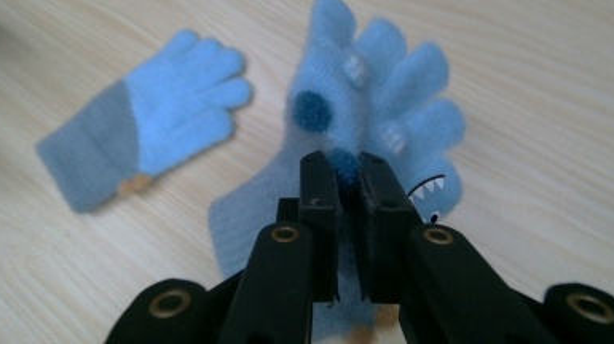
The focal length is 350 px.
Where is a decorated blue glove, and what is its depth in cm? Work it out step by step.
Location: (157, 117)
Edge pixels: (62, 193), (240, 56)
Size in the image = sqrt((240 - 62)**2 + (193 - 56)**2) = 225 px
Real size ~ 13.6 cm
Distance from the camera = focal length * real size / size in the image = 350 * 13.6 / 225 = 21.2 cm
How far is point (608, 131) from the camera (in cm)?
21.5
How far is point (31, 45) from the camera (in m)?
0.252
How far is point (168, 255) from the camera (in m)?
0.202
